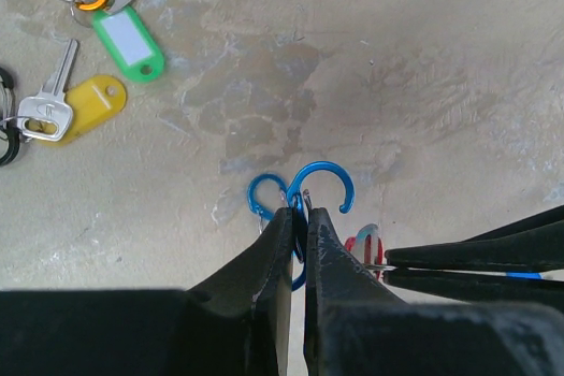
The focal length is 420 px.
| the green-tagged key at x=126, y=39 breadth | 2.2 centimetres |
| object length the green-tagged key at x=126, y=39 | 4.1 centimetres |
